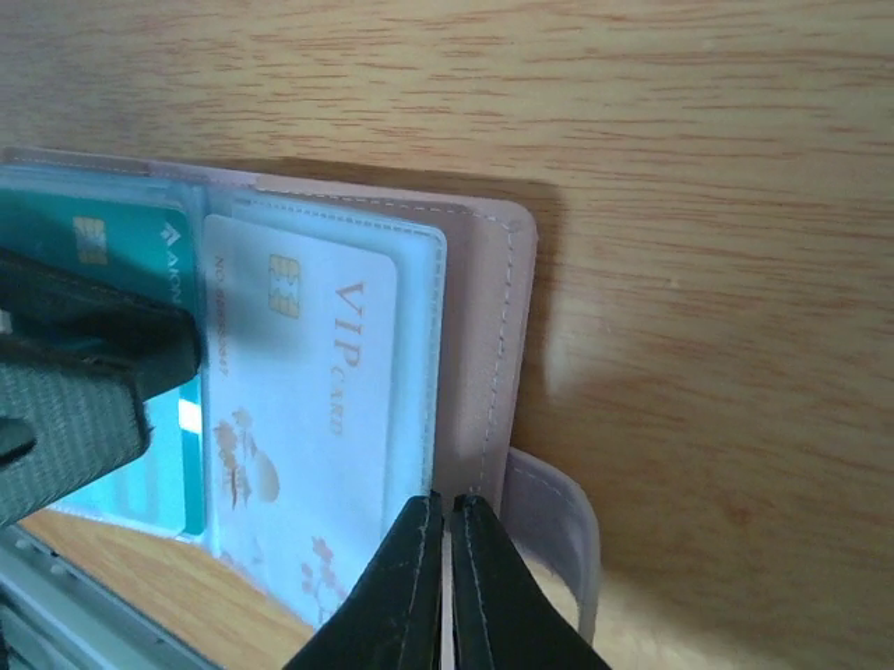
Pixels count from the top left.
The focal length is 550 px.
If a perception system reported the teal card @ (129, 244)'s side relative to the gripper in the camera view without error, which side would it report, right or left?
Left.
Seen through the back of a slide of this image, which side holds the teal card @ (129, 244), left or right?
Right.
